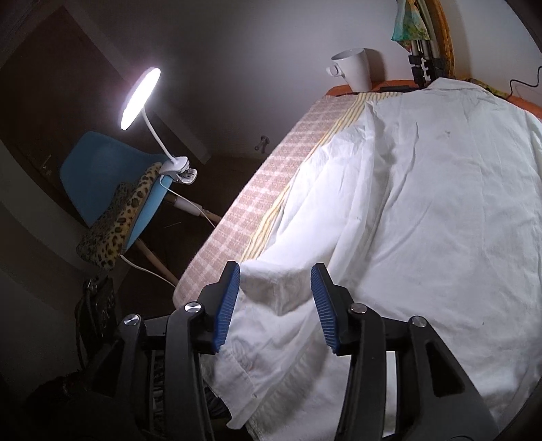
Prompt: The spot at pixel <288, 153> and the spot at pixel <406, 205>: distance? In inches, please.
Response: 10.0

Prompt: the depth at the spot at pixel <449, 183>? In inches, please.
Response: 6.8

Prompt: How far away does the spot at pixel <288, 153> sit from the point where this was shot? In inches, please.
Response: 15.4

